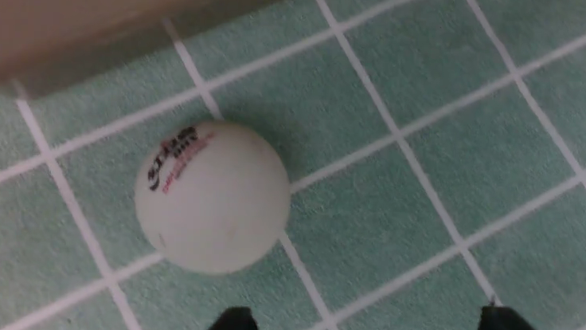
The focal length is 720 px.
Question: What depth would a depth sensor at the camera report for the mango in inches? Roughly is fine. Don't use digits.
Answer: Mango not found

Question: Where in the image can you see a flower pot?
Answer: Can't see any flower pot

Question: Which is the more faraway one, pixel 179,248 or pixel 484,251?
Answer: Pixel 484,251

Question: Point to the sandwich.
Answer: Not in view

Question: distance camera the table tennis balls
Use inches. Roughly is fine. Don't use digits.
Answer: Seven inches

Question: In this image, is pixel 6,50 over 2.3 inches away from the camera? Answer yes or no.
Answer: Yes

